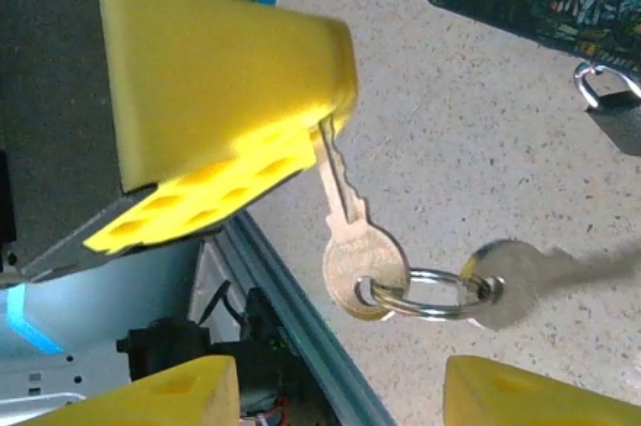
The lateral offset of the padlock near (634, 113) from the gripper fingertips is 11.4 cm right.
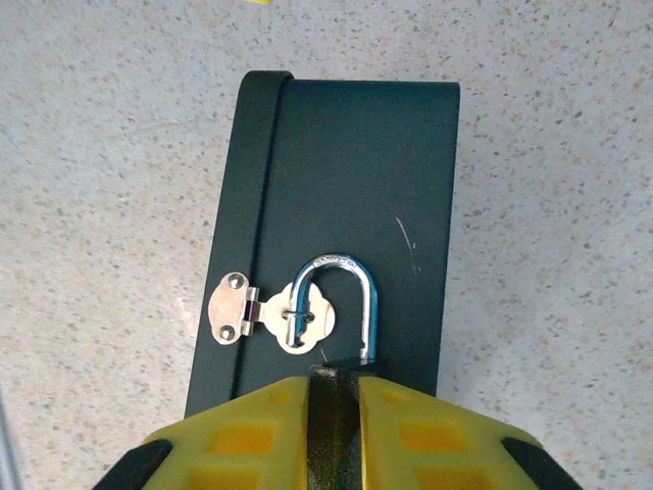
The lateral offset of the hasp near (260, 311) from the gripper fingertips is 2.3 cm left.
